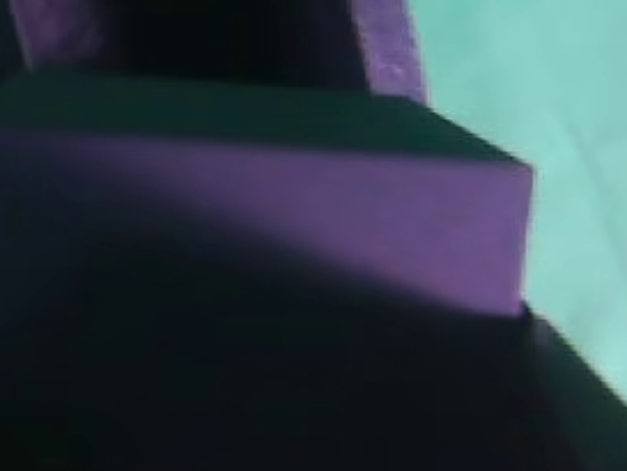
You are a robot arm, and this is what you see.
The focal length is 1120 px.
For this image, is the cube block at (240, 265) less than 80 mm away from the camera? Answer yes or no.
No

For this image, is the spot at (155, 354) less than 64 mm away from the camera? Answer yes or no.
No

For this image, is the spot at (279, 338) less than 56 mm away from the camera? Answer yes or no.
No

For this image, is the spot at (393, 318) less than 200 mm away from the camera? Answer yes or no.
Yes

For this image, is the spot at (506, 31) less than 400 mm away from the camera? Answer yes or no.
Yes

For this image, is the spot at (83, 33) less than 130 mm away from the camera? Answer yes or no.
No

